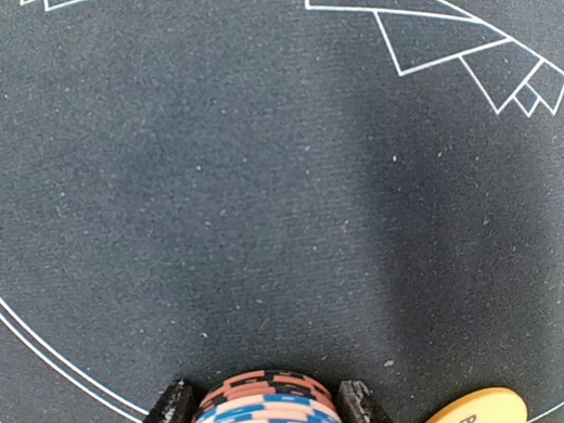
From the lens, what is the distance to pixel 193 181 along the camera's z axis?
8.0 cm

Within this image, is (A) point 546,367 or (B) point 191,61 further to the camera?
(A) point 546,367

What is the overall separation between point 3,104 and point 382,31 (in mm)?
96

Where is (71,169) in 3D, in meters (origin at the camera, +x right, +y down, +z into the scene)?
(-0.051, -0.010, 0.078)

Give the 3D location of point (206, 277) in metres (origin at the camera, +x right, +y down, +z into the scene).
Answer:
(-0.018, 0.016, 0.085)

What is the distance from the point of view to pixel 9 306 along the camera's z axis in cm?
8.4

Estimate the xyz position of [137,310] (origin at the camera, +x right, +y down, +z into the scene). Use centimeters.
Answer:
(-3.6, 2.5, 8.6)

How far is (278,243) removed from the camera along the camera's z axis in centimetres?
8.4

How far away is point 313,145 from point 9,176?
0.078 m

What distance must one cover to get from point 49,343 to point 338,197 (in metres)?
0.089

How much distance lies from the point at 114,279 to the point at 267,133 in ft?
0.168

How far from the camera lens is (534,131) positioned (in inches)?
3.25

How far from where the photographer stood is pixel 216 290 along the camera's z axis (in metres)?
0.086

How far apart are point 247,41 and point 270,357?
0.251ft

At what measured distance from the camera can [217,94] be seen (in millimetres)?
77

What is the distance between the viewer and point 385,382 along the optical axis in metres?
0.094

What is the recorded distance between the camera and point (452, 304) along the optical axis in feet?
0.296

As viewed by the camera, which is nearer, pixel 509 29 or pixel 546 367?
pixel 509 29

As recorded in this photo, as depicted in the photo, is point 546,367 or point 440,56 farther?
point 546,367

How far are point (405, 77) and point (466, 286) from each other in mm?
56

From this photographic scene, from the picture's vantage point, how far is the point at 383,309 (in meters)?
0.089
